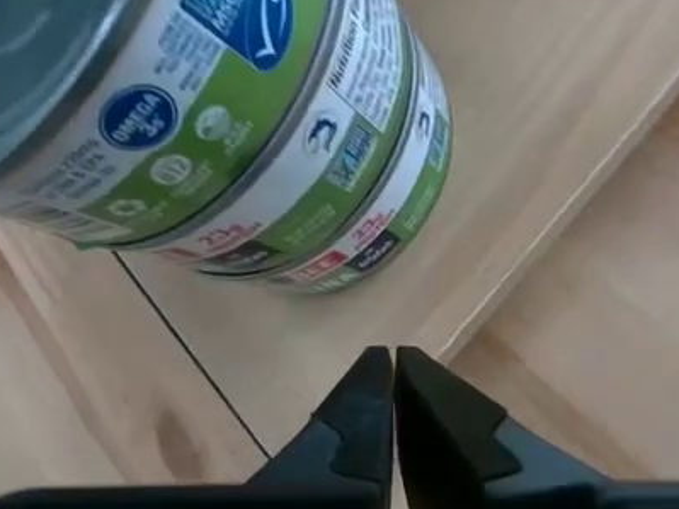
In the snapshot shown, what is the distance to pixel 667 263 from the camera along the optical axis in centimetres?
15.7

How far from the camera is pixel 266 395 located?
0.211m

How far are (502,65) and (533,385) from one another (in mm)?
101

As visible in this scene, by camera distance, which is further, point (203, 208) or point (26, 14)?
point (203, 208)

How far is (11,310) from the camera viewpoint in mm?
296

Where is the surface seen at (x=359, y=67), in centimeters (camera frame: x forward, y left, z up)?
(12.6, -0.5, 4.2)

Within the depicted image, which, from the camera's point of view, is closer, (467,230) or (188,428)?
(467,230)

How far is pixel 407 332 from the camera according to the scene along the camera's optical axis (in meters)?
0.177

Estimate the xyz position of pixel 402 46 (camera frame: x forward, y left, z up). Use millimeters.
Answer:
(144, -16, 53)

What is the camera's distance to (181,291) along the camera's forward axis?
24.2cm

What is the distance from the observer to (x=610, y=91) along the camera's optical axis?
0.524ft

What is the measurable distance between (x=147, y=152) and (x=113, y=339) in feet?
0.581

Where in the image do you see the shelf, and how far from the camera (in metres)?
(538, 121), 0.168 metres

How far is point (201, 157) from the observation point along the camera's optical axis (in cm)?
11.0

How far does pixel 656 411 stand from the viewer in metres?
0.150

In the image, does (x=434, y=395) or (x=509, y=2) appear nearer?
(x=434, y=395)

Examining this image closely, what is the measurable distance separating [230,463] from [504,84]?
0.169m

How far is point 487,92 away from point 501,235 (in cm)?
4.7
